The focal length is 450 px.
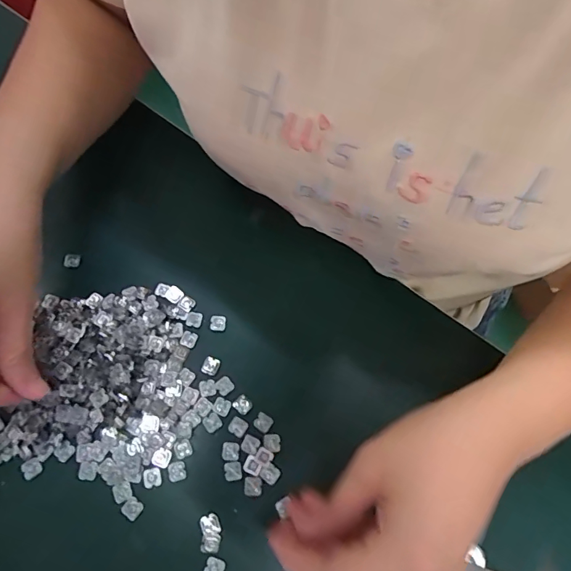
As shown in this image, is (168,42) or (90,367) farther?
(90,367)

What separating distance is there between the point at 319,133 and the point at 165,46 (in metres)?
0.098

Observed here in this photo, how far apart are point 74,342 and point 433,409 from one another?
224mm

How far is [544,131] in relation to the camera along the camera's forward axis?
177mm

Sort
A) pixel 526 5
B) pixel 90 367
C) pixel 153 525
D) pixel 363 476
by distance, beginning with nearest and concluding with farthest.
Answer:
pixel 526 5
pixel 363 476
pixel 153 525
pixel 90 367

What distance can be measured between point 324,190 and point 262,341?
11.7 centimetres

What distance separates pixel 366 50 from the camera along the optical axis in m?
0.192

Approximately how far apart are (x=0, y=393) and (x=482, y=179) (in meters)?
0.263

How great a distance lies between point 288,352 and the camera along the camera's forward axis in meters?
0.318

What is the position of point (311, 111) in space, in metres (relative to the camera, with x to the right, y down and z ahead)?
(0.013, -0.086, 0.220)

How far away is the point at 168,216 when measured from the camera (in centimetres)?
35.5

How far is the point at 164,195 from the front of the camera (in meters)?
0.356

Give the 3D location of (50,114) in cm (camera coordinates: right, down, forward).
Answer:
(-14.0, -10.2, 26.5)

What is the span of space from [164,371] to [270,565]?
0.429 ft

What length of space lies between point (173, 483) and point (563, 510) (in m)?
0.238

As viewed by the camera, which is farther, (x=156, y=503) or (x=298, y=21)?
(x=156, y=503)

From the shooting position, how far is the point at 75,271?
32.2 centimetres

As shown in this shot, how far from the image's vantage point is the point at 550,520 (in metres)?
0.272

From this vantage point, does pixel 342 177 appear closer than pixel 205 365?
Yes

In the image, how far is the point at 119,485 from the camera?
264 millimetres

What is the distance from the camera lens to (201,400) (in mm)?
287

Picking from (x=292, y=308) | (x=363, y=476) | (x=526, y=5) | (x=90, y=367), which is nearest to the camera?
(x=526, y=5)

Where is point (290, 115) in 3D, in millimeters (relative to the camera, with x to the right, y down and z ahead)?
(2, -86, 226)
